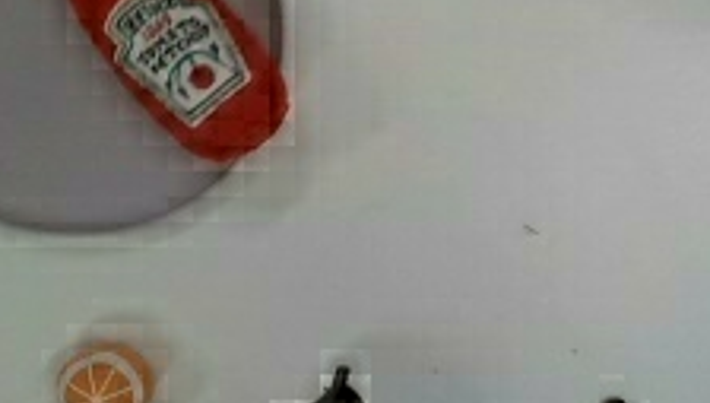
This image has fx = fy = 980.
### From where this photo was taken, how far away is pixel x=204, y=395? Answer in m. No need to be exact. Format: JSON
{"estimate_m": 0.57}

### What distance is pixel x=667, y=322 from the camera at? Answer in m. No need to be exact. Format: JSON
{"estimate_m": 0.57}

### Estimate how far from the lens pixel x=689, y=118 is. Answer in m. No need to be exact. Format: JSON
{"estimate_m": 0.58}

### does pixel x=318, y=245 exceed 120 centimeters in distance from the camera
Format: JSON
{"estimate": false}

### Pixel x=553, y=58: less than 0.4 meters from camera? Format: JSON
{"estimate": false}

